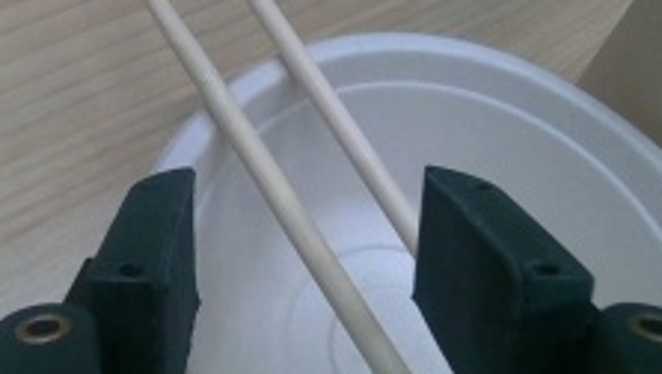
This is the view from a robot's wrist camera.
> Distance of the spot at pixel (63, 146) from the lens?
It's roughly 179 mm from the lens.
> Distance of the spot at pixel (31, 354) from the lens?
It's roughly 61 mm from the lens.
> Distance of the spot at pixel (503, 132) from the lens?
It's roughly 171 mm from the lens.
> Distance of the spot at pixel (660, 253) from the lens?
It's roughly 159 mm from the lens.
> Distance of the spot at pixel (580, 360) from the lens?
It's roughly 77 mm from the lens.
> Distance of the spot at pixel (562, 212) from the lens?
It's roughly 171 mm from the lens.
